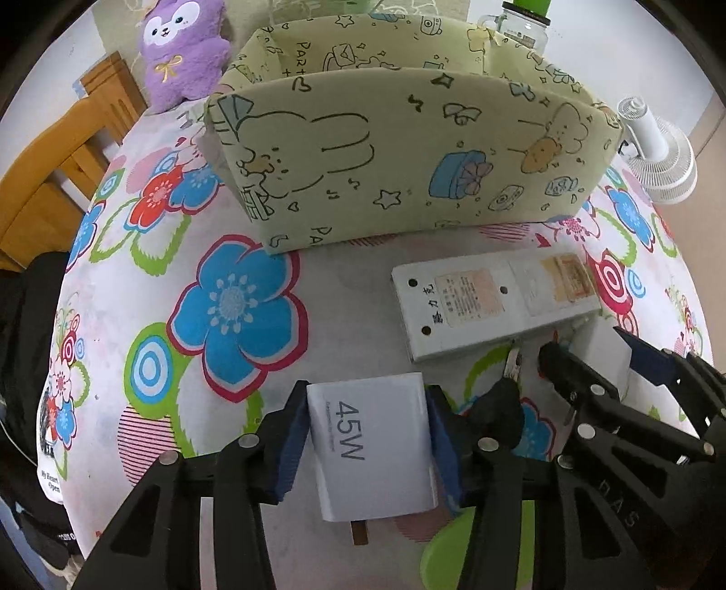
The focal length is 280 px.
Q: depth of pixel <353, 331>
A) 8.0 cm B) 22.5 cm C) 13.4 cm
A: C
Q: Tell me the distance from the viewpoint to pixel <332, 495>.
A) 17.5 cm B) 8.9 cm
A: B
Q: Which is further into the scene, pixel <508, 385> or pixel <301, 103>?
A) pixel <301, 103> B) pixel <508, 385>
A: B
Q: Is pixel <164, 217> further back in the scene than pixel <286, 515>?
A) No B) Yes
A: B
Q: Range to pixel <418, 122>?
A) 19.1 cm B) 12.3 cm C) 7.9 cm D) 5.1 cm
A: C
